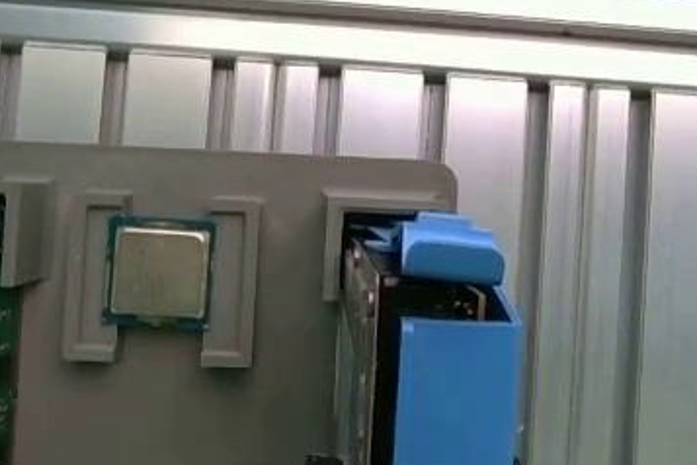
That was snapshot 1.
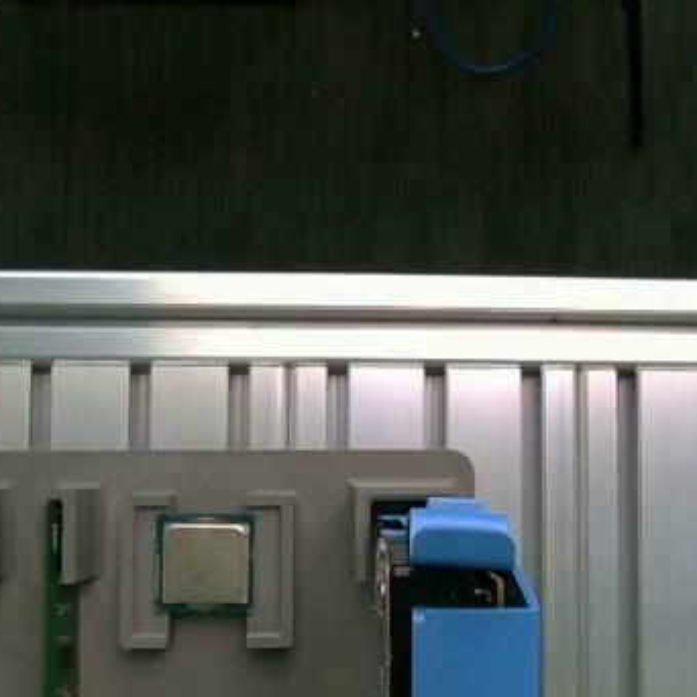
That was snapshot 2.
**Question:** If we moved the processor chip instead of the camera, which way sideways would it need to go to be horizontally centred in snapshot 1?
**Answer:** Right

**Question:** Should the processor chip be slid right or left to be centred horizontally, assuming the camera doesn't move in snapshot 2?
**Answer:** Right

